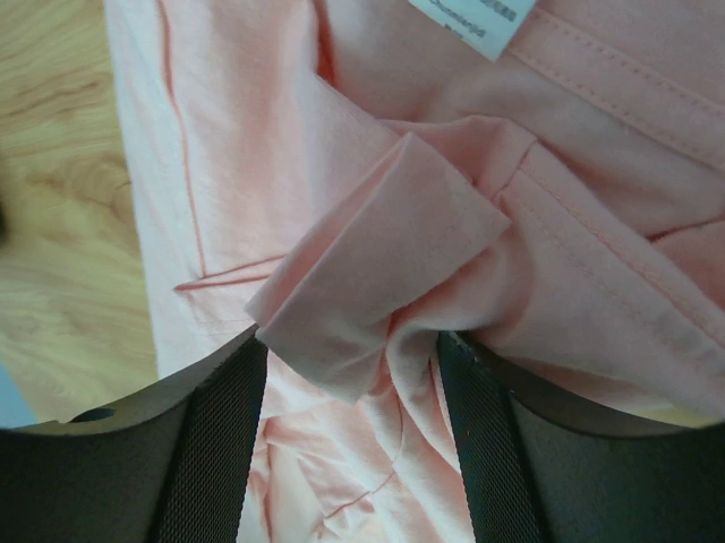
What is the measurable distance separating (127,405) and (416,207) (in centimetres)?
7.3

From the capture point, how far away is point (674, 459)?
4.1cm

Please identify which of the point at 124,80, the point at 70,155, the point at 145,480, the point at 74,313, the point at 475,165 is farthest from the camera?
the point at 74,313

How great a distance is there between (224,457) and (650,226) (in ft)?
0.355

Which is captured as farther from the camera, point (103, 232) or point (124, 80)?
point (103, 232)

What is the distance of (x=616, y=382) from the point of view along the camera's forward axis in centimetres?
11.0

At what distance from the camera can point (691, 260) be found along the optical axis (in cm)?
9.8

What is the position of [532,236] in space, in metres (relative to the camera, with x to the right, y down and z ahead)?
(0.042, -0.008, 0.105)

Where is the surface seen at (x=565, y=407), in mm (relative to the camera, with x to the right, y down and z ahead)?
(35, 23, 73)

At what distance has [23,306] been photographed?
15.34 inches

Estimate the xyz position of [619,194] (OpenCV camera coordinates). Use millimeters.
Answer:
(62, -18, 102)

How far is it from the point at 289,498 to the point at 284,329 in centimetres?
17.9

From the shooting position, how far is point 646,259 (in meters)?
0.096

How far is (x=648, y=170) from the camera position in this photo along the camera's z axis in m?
0.097

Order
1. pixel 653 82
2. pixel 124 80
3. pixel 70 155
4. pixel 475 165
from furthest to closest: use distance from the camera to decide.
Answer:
pixel 70 155, pixel 124 80, pixel 475 165, pixel 653 82

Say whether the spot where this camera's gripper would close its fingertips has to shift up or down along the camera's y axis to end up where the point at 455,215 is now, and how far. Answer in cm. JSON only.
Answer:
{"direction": "up", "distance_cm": 3.3}

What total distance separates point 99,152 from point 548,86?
20.8 centimetres

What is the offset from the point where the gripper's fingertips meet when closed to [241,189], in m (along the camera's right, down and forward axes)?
(-0.041, -0.050, 0.012)

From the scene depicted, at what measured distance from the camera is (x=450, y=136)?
10.9cm

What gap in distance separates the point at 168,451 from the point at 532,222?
0.293ft

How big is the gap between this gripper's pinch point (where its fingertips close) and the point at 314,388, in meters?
0.050

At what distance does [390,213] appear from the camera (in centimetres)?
10.6

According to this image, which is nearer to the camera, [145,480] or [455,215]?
[145,480]

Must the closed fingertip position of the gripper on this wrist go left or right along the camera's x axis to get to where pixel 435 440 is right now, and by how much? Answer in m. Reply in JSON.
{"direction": "right", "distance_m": 0.028}

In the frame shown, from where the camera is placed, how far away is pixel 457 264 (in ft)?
0.359

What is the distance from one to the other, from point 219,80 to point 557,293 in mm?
122

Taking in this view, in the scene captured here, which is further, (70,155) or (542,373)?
(70,155)
